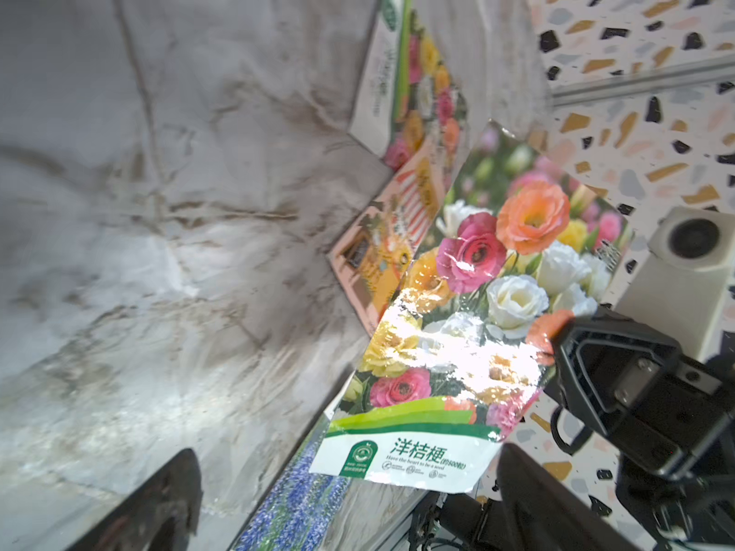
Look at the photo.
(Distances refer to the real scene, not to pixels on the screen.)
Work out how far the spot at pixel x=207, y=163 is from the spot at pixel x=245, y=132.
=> ~2.7 centimetres
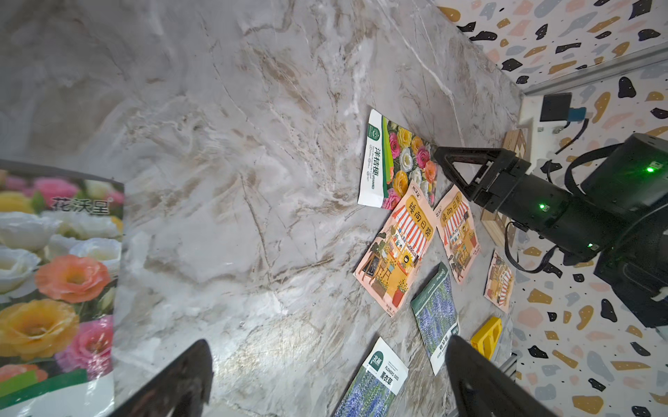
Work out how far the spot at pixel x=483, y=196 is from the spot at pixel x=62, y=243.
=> ~39.7 centimetres
